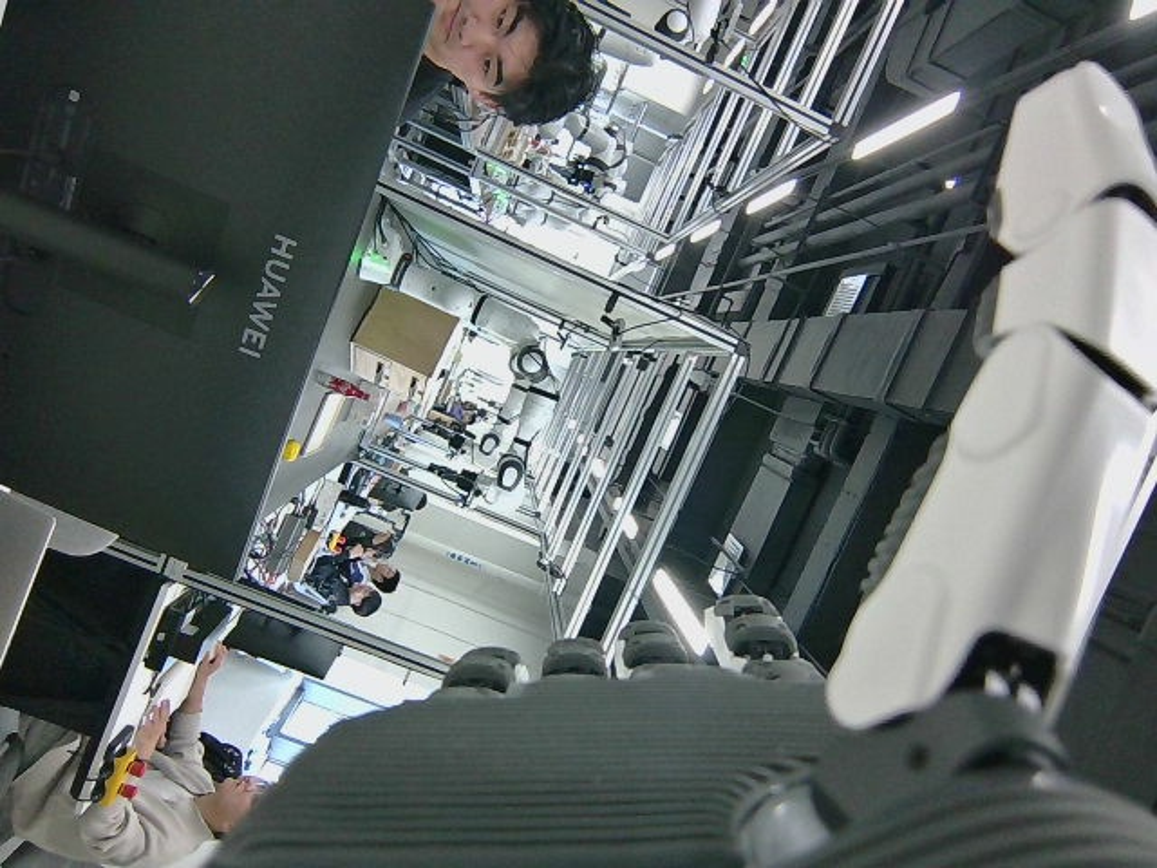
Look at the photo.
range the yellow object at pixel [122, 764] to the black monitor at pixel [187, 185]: 86.3 inches
